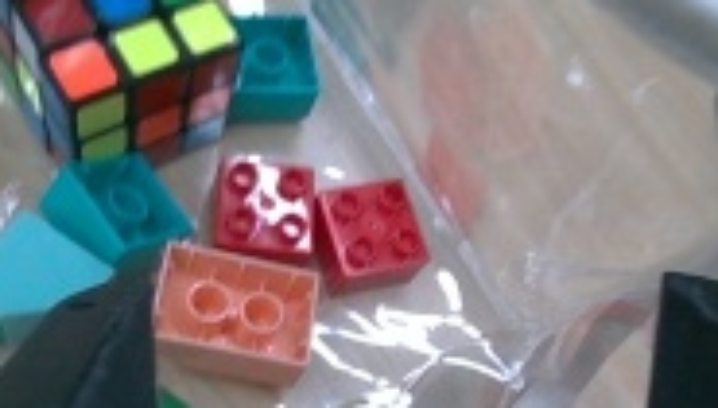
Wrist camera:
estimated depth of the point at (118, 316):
9 cm
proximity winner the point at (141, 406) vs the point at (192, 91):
the point at (141, 406)
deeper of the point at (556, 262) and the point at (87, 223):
the point at (556, 262)
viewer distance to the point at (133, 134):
26 cm
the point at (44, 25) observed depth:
23 cm
